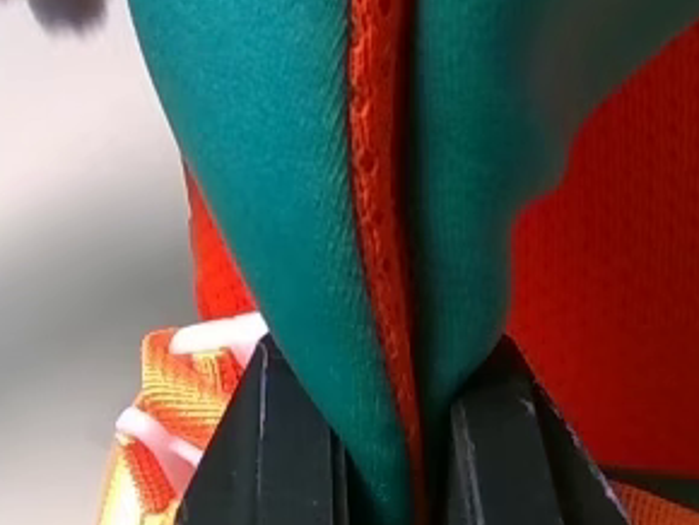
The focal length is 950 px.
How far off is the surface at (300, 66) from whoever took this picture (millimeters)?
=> Approx. 80 millimeters
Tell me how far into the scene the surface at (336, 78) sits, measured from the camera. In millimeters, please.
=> Approx. 79 millimeters
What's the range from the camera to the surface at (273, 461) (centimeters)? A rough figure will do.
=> Approx. 9 centimeters
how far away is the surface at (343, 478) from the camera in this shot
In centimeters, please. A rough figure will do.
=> Approx. 9 centimeters
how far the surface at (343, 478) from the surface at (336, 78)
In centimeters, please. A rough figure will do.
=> Approx. 4 centimeters
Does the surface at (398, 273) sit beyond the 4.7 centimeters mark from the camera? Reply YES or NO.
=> YES
